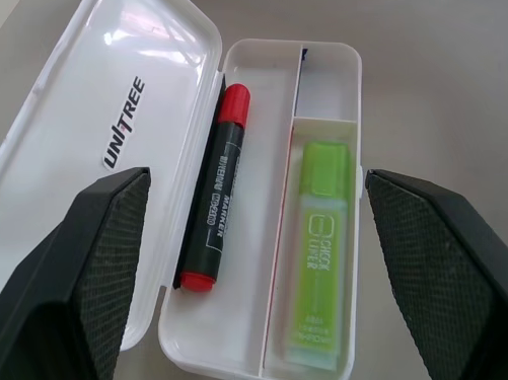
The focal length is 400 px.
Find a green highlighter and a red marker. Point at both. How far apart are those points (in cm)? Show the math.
Green highlighter: pixel (313, 333), depth ≈ 17.4 cm
Red marker: pixel (199, 273), depth ≈ 18.8 cm
Offset across the image ≈ 5.6 cm
Depth offset = 18.8 − 17.4 = 1.4 cm
Total distance = √(offset across the image² + depth offset²) = √(5.6² + 1.4²) = 5.8 cm
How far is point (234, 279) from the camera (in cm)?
20.0
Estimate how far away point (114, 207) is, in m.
0.077
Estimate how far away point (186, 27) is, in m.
0.244
